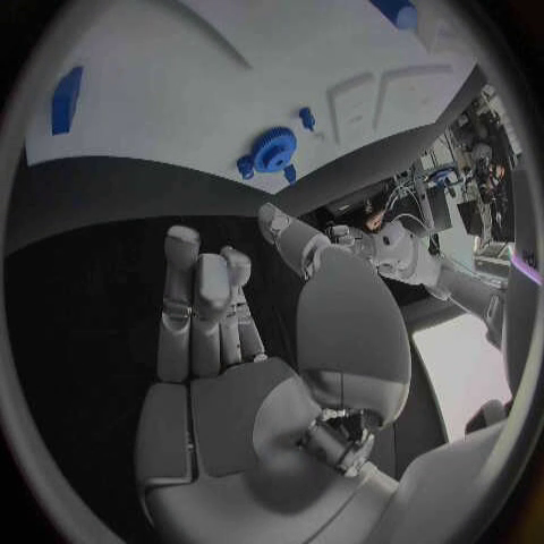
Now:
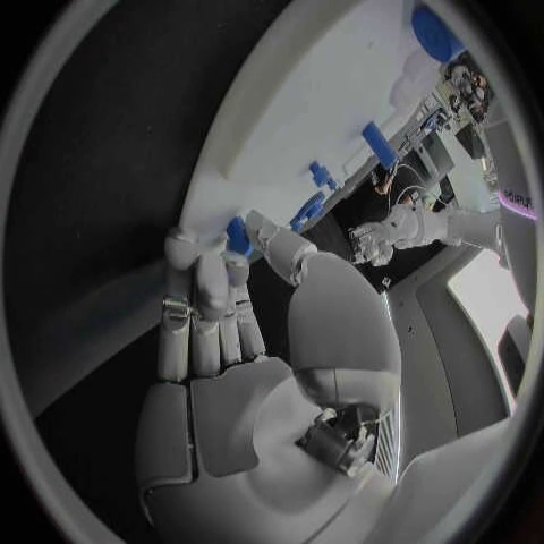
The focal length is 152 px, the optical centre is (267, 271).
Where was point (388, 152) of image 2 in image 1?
moved
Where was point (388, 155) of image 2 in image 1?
moved
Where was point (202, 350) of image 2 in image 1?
moved
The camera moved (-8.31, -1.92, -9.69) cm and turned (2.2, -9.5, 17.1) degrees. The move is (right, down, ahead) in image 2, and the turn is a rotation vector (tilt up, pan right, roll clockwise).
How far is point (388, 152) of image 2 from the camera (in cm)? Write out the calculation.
In image 1: it moved, so can't triangulate
Estimated depth ~ 9.6 cm
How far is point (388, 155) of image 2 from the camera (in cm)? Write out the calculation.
In image 1: it moved, so can't triangulate
Estimated depth ~ 9.7 cm
